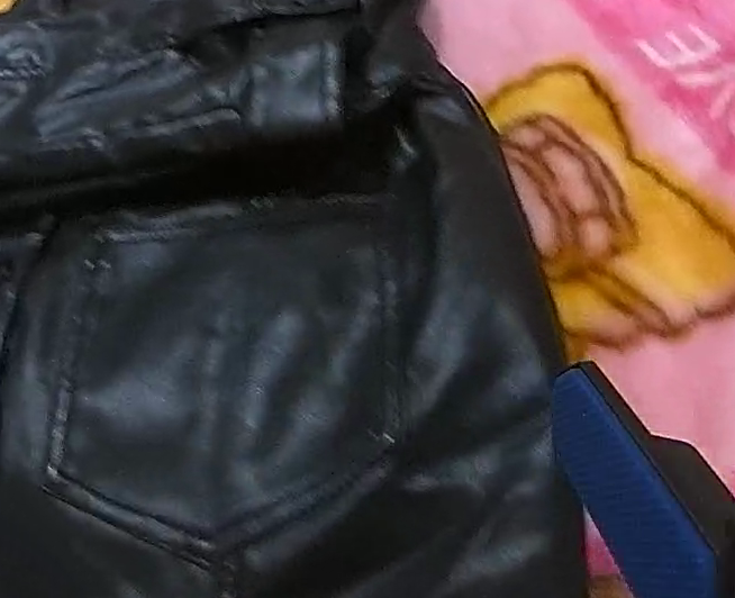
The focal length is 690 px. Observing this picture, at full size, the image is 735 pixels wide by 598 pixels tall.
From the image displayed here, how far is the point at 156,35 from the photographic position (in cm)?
34.9

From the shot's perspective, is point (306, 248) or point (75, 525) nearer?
point (75, 525)

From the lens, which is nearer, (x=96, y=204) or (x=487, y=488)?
(x=487, y=488)

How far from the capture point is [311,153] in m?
0.288

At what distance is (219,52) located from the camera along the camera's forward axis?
12.92 inches

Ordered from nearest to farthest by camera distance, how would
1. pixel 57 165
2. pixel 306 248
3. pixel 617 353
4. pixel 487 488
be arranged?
pixel 487 488 < pixel 617 353 < pixel 306 248 < pixel 57 165

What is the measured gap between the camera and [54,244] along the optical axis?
298 mm

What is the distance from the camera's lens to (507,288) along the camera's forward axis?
0.225 metres

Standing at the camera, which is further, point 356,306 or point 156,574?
point 356,306

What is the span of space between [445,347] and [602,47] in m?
0.203

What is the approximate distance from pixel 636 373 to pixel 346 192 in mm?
138

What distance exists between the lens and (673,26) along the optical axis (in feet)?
1.079

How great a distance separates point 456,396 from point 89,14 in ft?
1.079

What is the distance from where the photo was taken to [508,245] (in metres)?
0.235

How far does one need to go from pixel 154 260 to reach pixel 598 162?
0.191 m

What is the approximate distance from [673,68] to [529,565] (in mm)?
248

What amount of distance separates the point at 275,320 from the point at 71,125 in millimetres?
162

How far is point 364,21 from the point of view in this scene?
12.84 inches

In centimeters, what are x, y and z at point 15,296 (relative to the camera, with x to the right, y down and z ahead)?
(-15.4, 0.3, 27.7)

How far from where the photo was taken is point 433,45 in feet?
1.166

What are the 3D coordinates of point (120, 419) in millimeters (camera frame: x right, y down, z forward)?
(-86, 45, 233)

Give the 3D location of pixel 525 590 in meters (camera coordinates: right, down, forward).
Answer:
(0.045, 0.082, 0.177)

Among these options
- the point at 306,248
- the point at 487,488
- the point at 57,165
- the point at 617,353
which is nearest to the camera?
the point at 487,488
